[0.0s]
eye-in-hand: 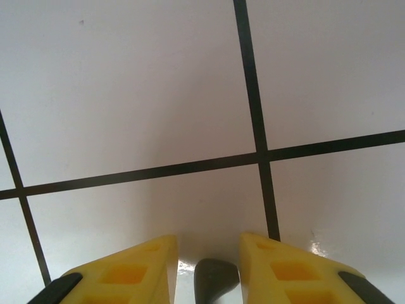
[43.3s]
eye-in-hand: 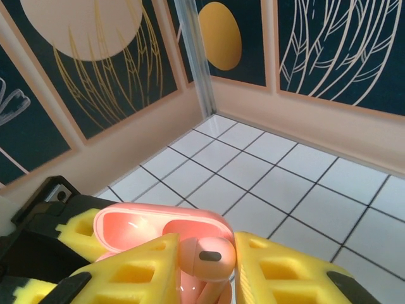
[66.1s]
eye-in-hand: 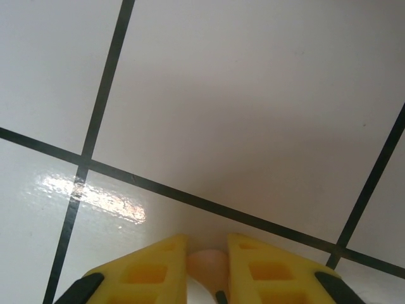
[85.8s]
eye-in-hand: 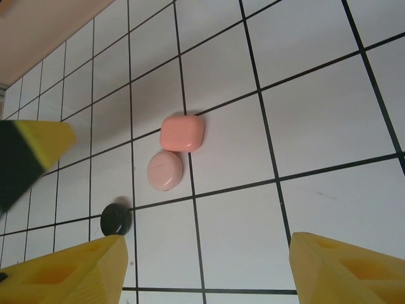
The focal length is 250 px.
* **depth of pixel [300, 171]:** 9.3 in.
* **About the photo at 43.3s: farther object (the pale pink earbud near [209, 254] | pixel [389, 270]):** Pixel [389, 270].
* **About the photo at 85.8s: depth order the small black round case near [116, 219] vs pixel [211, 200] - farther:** The small black round case near [116, 219].
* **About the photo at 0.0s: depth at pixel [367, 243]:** 3.4 in.
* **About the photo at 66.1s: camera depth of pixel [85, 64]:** 3.3 in.
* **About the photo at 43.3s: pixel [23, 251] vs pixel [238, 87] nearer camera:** Pixel [23, 251].
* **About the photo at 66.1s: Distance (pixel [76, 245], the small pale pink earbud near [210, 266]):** 2.1 in.
